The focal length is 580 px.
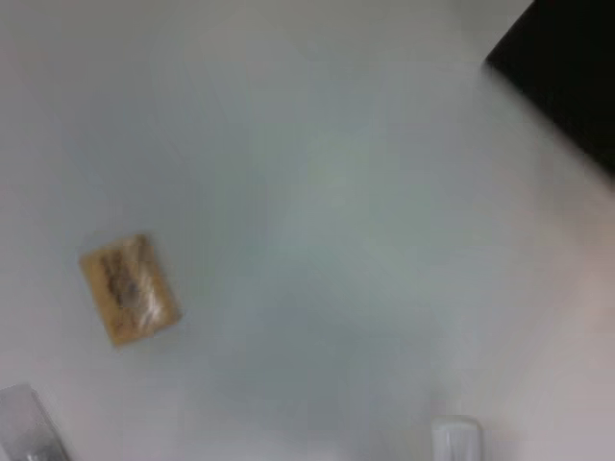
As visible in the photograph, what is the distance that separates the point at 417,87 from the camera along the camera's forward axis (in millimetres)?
215

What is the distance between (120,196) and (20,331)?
5.8cm

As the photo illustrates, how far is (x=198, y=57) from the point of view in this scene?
213mm

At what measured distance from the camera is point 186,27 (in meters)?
0.21

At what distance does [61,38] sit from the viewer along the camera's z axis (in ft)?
0.69

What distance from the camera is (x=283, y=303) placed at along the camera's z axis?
0.21 m

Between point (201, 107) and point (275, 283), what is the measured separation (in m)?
0.07

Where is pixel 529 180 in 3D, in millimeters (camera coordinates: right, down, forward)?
(79, -19, 214)

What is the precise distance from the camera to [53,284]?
0.677 feet

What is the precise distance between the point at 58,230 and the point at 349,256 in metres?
0.10

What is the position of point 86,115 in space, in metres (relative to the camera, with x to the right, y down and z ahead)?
(-0.082, -0.042, 0.210)

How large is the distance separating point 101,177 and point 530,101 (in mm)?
156

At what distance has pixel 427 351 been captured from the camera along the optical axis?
20.9cm

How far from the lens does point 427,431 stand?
0.21m

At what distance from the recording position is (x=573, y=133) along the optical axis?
20.7 centimetres

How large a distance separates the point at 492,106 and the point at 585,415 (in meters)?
0.12

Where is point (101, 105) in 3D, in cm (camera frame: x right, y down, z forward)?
(-7.6, -4.6, 21.1)

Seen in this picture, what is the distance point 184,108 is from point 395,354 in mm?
117
